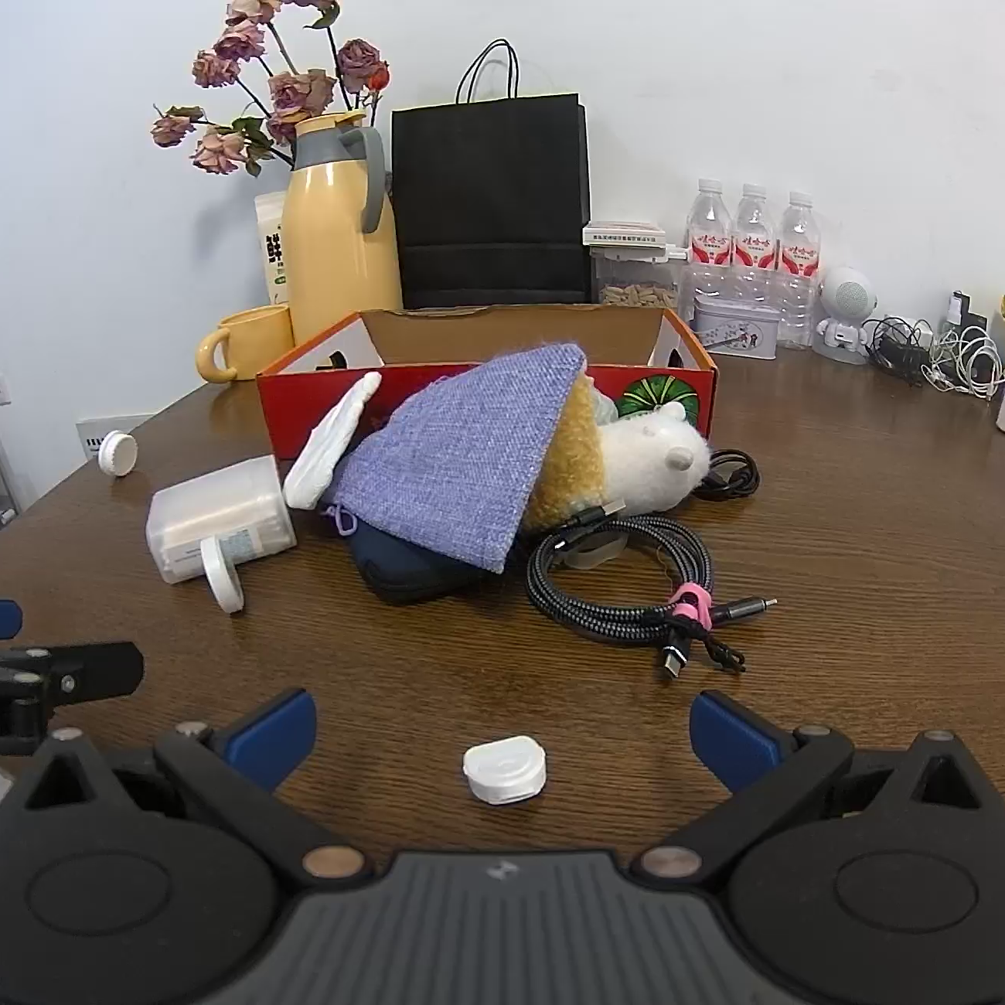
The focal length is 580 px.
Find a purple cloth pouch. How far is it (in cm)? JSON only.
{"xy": [458, 471], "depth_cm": 24.9}
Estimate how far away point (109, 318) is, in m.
0.949
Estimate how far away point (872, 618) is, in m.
0.251
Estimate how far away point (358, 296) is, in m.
0.598
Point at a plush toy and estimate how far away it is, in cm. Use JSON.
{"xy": [644, 465], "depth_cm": 29.0}
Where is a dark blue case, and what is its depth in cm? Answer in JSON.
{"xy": [411, 568], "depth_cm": 26.3}
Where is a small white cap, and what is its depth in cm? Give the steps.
Pixel: (504, 768)
Endpoints: (467, 781), (546, 761)
Size in the image = √((546 − 467)² + (781 − 761)²) = 81 px
Real size ≈ 2.7 cm
Distance from the camera = focal length × real size / size in the image = 580 × 2.7 / 81 = 19.3 cm
